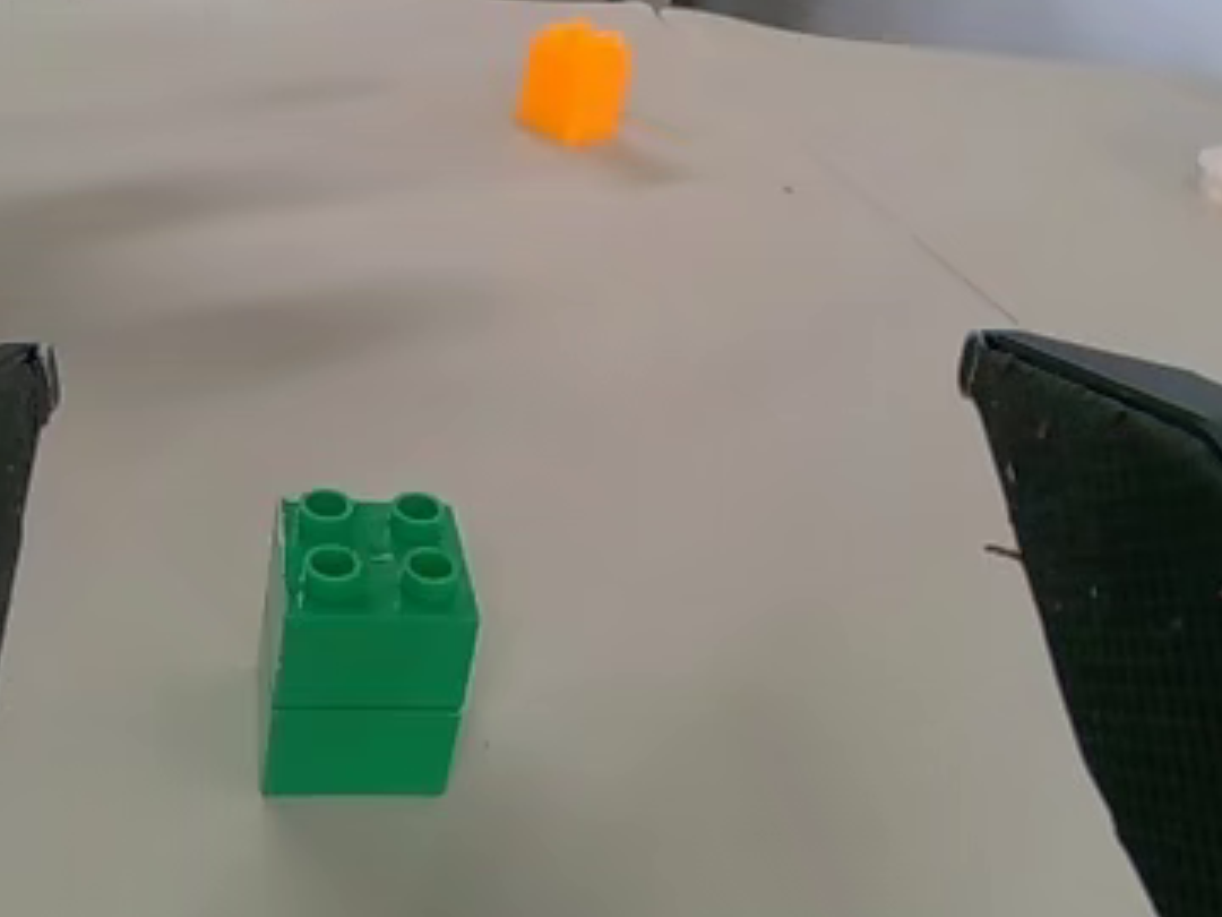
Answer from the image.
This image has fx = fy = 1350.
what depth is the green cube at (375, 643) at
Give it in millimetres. 213
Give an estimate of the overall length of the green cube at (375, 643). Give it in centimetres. 4.9
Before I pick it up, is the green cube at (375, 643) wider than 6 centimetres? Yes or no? no
